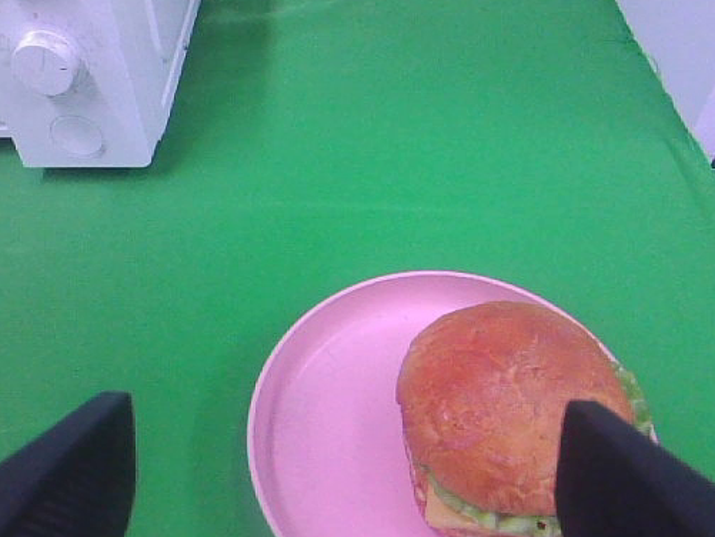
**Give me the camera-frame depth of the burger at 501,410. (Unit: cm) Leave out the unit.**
29.6

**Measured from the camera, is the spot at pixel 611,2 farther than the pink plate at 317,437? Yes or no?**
Yes

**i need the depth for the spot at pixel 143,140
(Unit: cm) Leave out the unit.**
50.7

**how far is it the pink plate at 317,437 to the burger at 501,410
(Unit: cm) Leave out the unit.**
12.2

